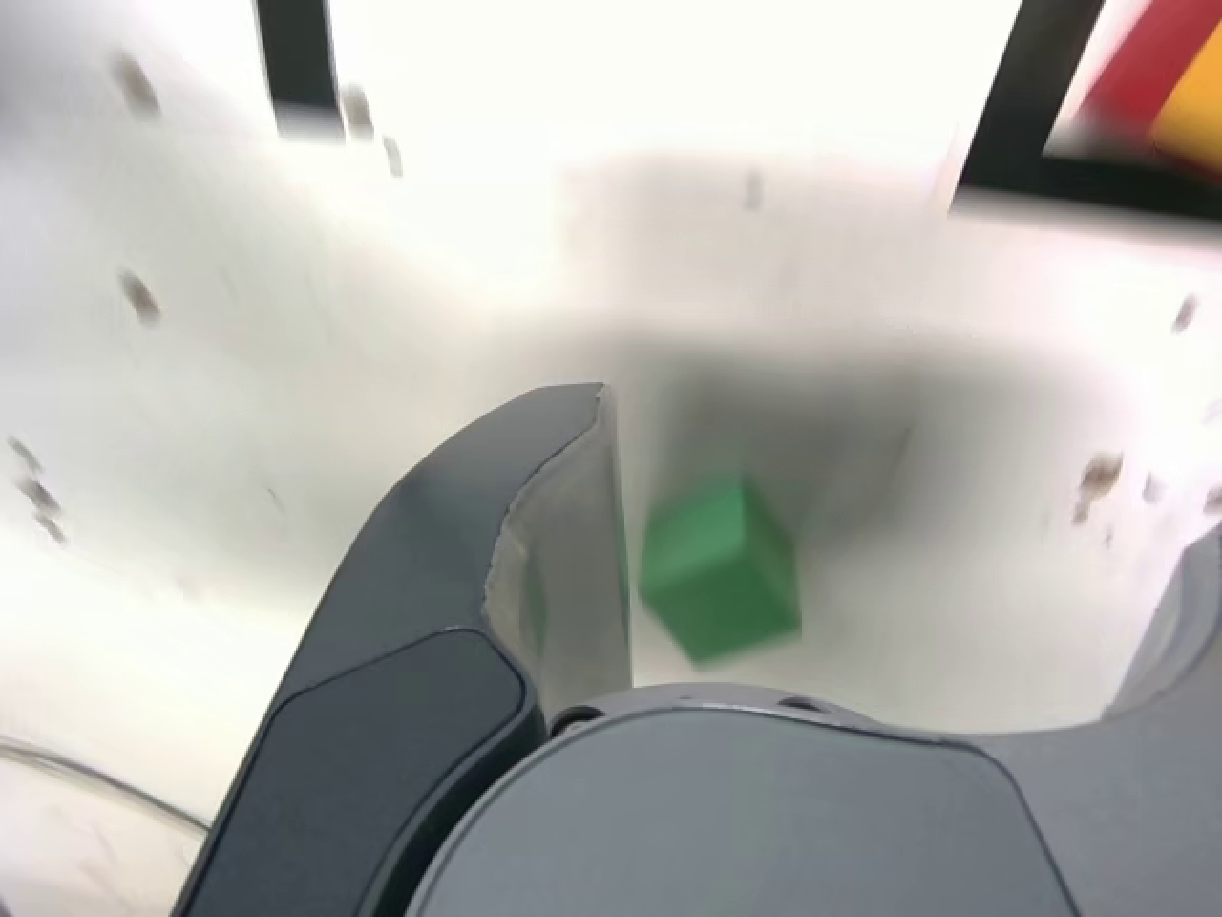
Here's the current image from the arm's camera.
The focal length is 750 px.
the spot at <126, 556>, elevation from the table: 0.0 in
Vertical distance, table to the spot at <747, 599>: 1.4 in
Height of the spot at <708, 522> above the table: 0.6 in
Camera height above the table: 8.4 in
